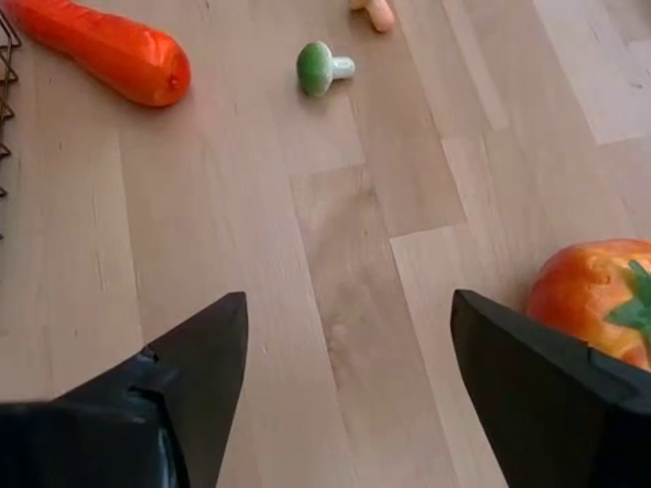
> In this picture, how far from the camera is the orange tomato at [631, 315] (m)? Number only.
0.185
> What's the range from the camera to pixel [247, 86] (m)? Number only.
0.274
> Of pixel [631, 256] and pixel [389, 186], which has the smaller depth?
pixel [631, 256]
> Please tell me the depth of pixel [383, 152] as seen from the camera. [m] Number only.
0.267
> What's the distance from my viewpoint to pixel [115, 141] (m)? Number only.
0.258
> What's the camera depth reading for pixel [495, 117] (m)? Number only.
0.280
